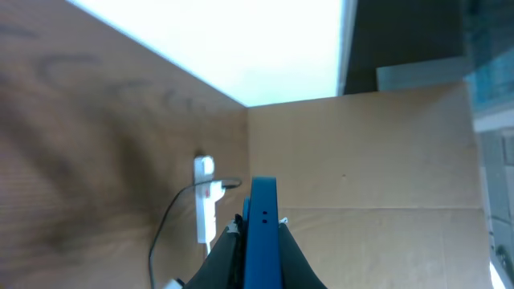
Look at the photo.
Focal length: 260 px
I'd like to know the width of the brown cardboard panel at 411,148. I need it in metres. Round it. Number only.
0.40
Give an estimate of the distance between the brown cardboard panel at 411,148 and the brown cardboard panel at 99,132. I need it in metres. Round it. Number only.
0.90
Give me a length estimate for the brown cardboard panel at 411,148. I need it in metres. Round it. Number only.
0.76
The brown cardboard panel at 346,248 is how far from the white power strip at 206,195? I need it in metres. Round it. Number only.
0.59
